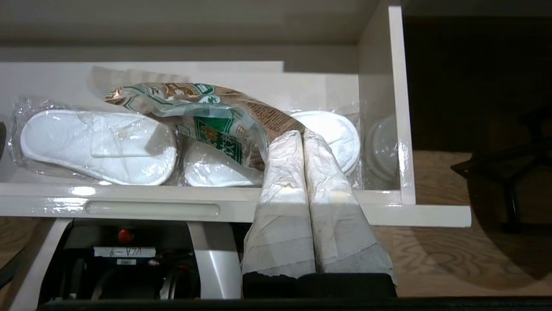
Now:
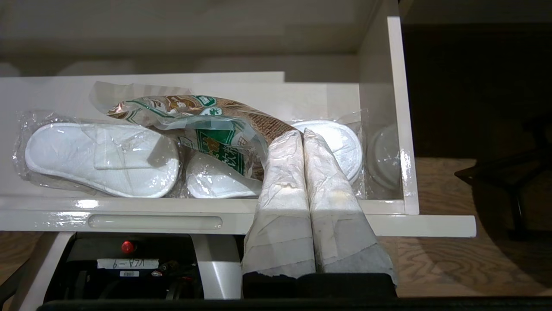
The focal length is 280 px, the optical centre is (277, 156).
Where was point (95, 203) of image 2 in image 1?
[92, 190]
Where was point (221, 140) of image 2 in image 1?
[219, 128]
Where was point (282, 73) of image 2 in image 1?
[281, 63]
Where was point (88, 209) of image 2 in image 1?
[85, 196]
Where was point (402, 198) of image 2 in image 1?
[398, 188]
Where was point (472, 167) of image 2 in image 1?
[468, 161]
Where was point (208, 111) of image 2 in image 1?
[206, 99]
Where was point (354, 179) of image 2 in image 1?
[351, 170]
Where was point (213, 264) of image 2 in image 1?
[210, 253]
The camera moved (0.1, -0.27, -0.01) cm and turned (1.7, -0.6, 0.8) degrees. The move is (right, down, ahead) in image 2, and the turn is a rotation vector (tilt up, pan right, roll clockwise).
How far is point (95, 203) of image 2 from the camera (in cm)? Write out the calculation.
Match in image 1: (92, 190)
Lens distortion: small
With the camera's turn undone = (92, 190) rotated by (-1.7, 0.6, -0.8) degrees = (96, 201)
Parallax in y = 201 − 203 = -2 px, too small to triangulate
Depth ≈ 28.4 cm
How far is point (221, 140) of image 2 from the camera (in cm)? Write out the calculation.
Match in image 1: (219, 128)
Lens distortion: small
With the camera's turn undone = (219, 128) rotated by (-1.7, 0.6, -0.8) degrees = (222, 137)
Parallax in y = 137 − 140 = -3 px, too small to triangulate
Depth ≈ 28.9 cm
